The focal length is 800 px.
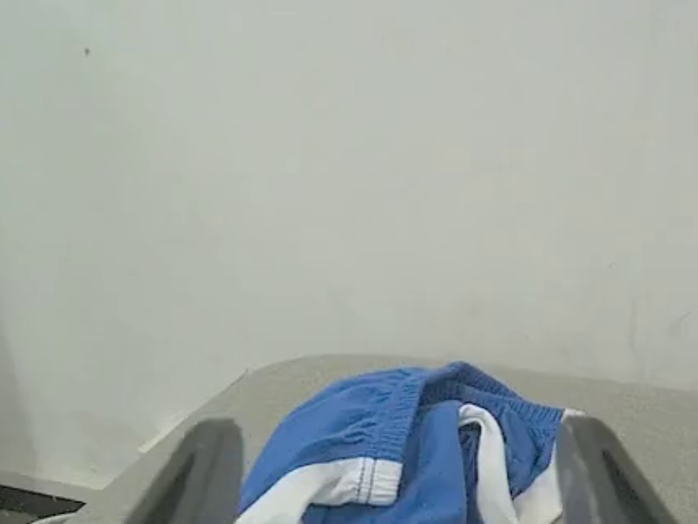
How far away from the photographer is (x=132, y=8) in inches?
30.60

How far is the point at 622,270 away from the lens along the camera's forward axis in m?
0.670

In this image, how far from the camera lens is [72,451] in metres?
1.042

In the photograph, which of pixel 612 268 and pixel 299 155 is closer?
pixel 612 268

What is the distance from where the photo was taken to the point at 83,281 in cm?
92.4

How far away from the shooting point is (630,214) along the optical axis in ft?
2.140

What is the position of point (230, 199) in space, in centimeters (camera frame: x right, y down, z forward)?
(-11.5, -5.9, 80.8)

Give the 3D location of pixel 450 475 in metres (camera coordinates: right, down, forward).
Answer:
(0.045, 0.097, 0.355)

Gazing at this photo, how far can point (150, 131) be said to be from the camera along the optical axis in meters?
0.817

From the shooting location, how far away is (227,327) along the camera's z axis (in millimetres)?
866

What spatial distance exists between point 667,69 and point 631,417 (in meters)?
0.279

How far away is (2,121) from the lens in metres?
0.887

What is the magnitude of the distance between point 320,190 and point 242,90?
0.114m

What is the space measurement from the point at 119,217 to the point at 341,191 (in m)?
0.259

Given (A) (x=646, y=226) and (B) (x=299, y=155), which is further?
(B) (x=299, y=155)

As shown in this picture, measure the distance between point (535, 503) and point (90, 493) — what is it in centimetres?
82.3

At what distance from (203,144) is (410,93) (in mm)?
218

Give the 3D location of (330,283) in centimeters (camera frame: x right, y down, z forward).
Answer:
(-1.9, 2.2, 79.4)

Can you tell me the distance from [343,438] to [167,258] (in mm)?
546

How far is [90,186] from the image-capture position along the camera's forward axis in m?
0.872
